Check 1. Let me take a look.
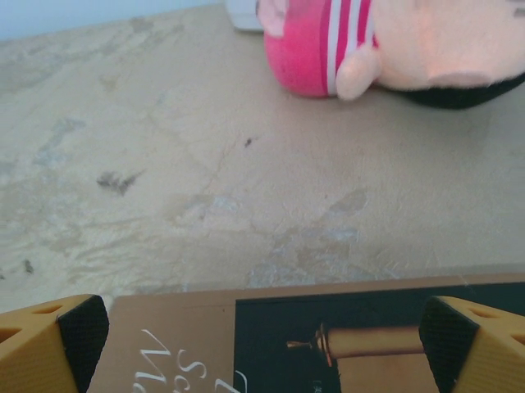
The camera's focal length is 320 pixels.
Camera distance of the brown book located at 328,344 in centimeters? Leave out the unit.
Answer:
13.8
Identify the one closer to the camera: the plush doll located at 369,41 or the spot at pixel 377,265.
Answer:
spot at pixel 377,265
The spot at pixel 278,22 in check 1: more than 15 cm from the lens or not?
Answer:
Yes.
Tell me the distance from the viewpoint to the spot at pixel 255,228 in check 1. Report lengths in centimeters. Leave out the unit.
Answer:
19.3
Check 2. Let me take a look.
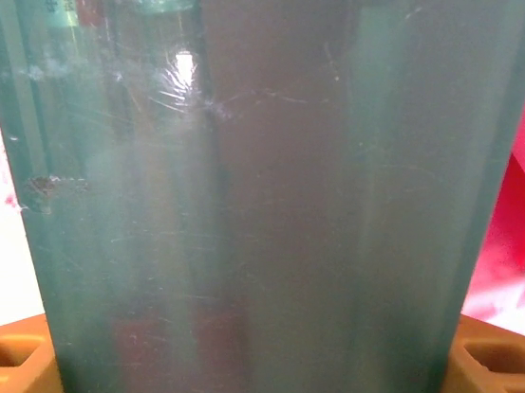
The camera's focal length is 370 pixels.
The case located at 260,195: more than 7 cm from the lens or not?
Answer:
No.
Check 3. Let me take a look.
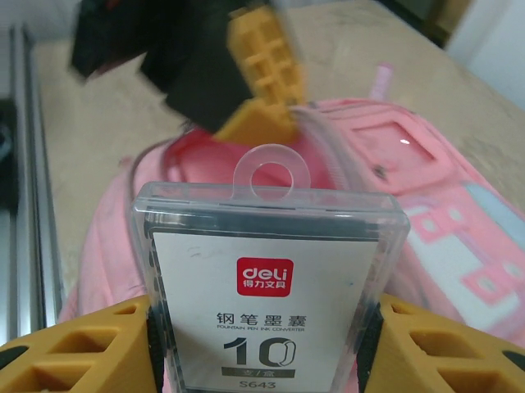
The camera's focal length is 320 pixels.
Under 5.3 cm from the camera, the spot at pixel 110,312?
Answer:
No.
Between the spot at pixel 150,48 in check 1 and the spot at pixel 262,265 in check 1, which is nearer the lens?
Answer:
spot at pixel 262,265 in check 1
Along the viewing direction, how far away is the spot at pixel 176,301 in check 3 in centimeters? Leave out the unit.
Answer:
7.5
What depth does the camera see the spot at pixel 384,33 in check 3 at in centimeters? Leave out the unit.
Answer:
66.1
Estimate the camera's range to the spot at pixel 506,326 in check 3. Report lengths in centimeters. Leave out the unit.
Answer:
22.1
